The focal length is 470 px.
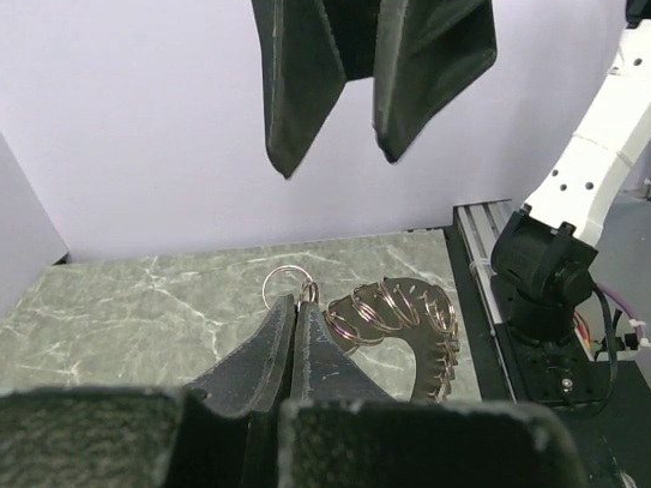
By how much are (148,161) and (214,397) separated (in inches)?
29.80

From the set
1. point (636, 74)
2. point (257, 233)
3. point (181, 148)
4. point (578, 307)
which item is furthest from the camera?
point (257, 233)

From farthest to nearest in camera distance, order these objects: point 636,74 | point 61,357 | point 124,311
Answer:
point 124,311 → point 61,357 → point 636,74

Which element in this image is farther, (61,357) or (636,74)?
(61,357)

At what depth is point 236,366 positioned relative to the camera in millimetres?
91

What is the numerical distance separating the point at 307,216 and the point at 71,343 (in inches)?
16.11

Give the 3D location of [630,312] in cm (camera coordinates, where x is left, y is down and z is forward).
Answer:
(-34.6, 7.8, 53.1)

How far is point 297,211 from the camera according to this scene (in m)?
0.802

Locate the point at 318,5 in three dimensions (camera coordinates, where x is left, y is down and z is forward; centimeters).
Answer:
(0.3, -9.2, 18.3)

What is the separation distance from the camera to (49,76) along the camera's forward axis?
27.30 inches

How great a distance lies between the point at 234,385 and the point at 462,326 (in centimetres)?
52.7

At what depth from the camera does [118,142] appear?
0.747 m

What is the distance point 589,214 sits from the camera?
16.69 inches

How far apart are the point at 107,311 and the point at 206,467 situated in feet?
2.413

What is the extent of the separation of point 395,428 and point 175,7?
0.717m

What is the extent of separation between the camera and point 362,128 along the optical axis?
714 mm

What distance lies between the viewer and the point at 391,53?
141 millimetres

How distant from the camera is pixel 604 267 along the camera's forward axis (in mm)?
606

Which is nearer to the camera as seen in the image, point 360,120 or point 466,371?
point 466,371

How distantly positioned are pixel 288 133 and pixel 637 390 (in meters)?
0.467

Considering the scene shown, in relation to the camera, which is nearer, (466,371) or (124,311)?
(466,371)

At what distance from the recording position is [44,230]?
83.2cm

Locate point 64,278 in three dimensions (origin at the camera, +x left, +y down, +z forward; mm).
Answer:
(451, 60, 796)
